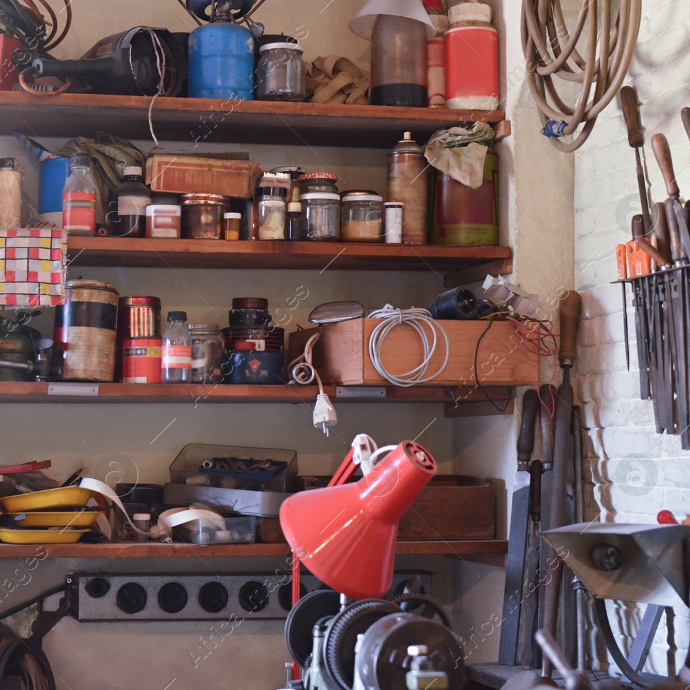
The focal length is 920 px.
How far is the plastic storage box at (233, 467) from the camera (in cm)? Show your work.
Opposite edges: (170, 465), (298, 473)
Actual size ≈ 36.8 cm
Size in pixels = √((298 − 170)² + (473 − 465)²) = 128 px
Distance from the camera = focal length × actual size / size in pixels = 920 × 36.8 / 128 = 264.5 cm
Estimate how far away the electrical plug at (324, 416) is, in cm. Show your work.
Opposite edges: (325, 393), (325, 435)
Actual size ≈ 11.2 cm
Size in pixels = 435 − 393 = 42 px
Distance from the camera = focal length × actual size / size in pixels = 920 × 11.2 / 42 = 245.3 cm
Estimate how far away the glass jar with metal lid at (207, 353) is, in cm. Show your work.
Opposite edges: (204, 323), (208, 383)
Actual size ≈ 16.9 cm
Size in pixels = √((208 − 204)² + (383 − 323)²) = 60 px
Distance from the camera = focal length × actual size / size in pixels = 920 × 16.9 / 60 = 259.1 cm
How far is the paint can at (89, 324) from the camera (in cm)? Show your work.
Opposite edges: (88, 279), (83, 380)
Actual size ≈ 27.4 cm
Size in pixels = √((88 − 83)² + (380 − 279)²) = 101 px
Distance from the camera = focal length × actual size / size in pixels = 920 × 27.4 / 101 = 249.6 cm
